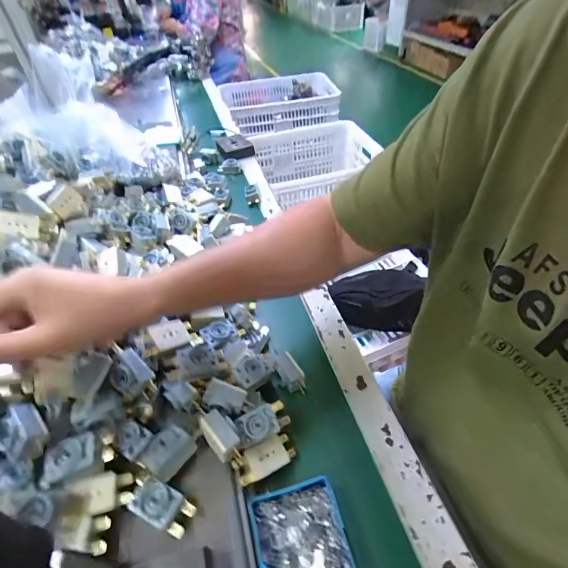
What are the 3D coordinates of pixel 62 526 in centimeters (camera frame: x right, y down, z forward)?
(-16.8, 18.4, 25.9)

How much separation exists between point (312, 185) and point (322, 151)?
0.435 meters

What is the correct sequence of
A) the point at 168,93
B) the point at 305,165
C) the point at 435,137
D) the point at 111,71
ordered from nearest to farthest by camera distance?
1. the point at 435,137
2. the point at 111,71
3. the point at 168,93
4. the point at 305,165

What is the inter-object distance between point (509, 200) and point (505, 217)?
0.046 ft

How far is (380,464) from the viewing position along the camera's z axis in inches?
12.62

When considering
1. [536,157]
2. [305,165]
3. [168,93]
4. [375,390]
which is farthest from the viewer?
[305,165]

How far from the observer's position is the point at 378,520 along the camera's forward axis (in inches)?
11.46

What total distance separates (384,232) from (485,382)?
6.49 inches

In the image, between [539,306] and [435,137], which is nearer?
[539,306]

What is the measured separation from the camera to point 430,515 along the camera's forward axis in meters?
0.291

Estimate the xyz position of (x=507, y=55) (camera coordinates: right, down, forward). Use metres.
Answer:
(0.141, -0.144, 0.216)

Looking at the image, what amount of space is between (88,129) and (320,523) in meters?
0.839

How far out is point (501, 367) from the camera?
0.969 ft

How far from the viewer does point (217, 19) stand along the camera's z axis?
191.1 centimetres

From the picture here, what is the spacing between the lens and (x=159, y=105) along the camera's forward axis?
1.237 meters

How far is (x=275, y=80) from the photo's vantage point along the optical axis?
67.16 inches

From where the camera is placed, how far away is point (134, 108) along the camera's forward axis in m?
1.172

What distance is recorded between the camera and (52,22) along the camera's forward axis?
156.7 cm

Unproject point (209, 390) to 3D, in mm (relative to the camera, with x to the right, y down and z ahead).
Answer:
(-72, 102, 327)

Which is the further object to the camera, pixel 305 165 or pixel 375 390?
pixel 305 165

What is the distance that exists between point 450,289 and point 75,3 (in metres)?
2.319

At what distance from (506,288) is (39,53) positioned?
915 mm
